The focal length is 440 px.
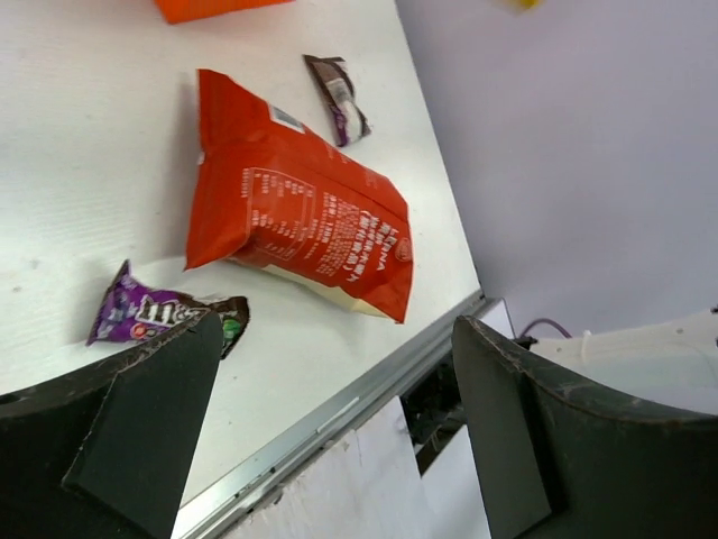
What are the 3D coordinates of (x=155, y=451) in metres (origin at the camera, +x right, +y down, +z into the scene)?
(-0.045, 0.041, 0.102)

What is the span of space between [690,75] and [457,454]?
0.629 m

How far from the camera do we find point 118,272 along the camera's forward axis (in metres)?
0.301

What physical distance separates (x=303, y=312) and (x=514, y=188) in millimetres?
504

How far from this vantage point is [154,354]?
0.103 metres

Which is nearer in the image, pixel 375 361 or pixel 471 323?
pixel 471 323

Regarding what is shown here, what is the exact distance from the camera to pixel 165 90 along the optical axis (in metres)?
0.386

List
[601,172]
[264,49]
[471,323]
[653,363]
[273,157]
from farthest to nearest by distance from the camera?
1. [601,172]
2. [264,49]
3. [653,363]
4. [273,157]
5. [471,323]

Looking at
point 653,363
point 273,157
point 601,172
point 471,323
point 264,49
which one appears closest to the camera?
point 471,323

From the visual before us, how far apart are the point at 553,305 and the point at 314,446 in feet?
1.785

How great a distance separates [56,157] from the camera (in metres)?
0.310

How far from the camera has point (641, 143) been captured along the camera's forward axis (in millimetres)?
657

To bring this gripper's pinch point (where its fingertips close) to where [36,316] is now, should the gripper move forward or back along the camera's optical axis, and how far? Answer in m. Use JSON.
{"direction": "forward", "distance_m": 0.135}

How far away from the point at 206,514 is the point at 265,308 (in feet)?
0.592

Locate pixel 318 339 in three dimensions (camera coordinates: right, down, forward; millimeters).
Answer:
(-35, 70, 472)

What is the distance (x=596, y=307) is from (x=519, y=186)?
0.806ft

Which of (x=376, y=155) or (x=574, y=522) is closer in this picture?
(x=574, y=522)

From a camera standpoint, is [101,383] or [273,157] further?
[273,157]

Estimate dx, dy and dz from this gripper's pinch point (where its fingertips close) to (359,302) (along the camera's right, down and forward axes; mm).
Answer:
(15, 14, 322)

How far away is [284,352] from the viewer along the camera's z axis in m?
0.435

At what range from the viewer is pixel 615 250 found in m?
0.714

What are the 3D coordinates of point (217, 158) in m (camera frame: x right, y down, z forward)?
(-0.108, -0.093, 0.355)

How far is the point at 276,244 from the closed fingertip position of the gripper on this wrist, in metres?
0.216

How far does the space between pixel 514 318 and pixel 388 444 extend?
0.436 meters

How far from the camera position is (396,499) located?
0.520m

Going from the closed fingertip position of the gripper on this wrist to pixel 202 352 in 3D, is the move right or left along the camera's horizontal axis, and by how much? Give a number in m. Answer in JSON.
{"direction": "left", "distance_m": 0.039}

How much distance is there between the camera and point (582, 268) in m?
0.750
